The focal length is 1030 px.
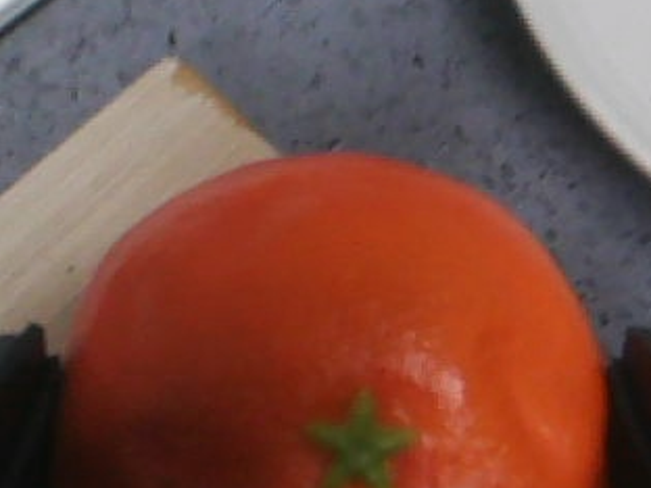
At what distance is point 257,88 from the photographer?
210mm

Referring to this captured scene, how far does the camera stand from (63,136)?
0.206 meters

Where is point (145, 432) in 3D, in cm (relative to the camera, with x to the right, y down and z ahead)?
(-1.7, 1.8, 10.1)

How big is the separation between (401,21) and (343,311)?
127 millimetres

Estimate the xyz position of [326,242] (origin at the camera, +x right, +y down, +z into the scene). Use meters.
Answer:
(0.000, 0.000, 0.106)

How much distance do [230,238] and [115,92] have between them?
11.1 centimetres

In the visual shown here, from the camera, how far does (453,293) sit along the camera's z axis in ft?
0.339

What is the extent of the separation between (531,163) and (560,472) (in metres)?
0.114

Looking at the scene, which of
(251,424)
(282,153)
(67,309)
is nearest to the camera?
(251,424)

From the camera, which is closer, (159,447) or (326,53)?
(159,447)

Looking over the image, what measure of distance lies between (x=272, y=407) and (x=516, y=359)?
0.081 feet

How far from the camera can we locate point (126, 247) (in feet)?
0.384

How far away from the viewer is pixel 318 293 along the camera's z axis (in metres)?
0.102

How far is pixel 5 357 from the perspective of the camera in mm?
107

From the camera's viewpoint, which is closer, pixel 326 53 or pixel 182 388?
pixel 182 388

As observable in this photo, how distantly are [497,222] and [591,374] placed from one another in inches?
0.75

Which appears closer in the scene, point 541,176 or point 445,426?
point 445,426

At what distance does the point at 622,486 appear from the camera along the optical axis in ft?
0.377

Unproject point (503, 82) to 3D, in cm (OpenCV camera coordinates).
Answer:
(3.7, -3.4, 21.2)

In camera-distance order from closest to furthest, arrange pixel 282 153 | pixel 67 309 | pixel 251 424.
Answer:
1. pixel 251 424
2. pixel 67 309
3. pixel 282 153

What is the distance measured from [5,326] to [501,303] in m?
0.105

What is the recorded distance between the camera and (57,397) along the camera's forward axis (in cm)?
11.6

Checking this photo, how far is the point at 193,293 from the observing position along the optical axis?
4.11 inches
